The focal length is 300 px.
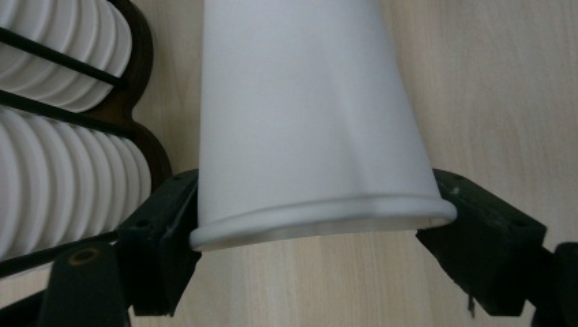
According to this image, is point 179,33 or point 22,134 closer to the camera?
point 22,134

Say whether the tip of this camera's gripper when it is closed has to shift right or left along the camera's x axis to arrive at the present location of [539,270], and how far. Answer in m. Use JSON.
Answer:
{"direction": "right", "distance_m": 0.040}

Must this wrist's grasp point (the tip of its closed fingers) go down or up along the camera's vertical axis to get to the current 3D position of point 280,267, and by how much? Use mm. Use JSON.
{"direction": "down", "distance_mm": 61}

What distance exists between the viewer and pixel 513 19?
0.572 ft

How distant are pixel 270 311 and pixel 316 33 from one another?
0.600ft

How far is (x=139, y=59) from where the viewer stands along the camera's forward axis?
0.678 feet

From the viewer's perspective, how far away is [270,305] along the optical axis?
196 mm

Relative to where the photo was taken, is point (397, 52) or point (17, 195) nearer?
point (17, 195)

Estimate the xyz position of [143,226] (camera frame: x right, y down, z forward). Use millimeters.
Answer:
(-31, 14, 64)

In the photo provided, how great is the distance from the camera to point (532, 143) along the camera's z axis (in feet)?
0.563

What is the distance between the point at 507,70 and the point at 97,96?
261 millimetres

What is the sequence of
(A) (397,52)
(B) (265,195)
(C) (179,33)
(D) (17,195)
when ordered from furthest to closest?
(C) (179,33) → (A) (397,52) → (D) (17,195) → (B) (265,195)

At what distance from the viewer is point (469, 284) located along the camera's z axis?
2.68 inches

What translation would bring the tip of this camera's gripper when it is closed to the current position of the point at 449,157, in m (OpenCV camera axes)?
(0.088, -0.011, 0.066)

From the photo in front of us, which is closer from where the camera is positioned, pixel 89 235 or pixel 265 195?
pixel 265 195

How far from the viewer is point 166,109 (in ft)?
0.702

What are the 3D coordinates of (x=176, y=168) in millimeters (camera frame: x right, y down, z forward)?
(-81, 3, 212)

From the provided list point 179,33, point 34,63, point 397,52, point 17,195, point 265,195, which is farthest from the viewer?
point 179,33

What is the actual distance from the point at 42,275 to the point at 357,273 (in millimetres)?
240

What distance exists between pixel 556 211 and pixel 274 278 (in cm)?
17.3

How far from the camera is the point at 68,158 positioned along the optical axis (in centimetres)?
14.2

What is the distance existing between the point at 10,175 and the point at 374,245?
18.5cm

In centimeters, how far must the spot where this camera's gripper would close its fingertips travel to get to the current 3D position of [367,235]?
9.2

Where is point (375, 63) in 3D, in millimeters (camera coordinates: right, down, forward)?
(20, -24, 69)

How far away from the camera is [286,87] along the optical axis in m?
0.062

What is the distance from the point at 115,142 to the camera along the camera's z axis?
0.186 metres
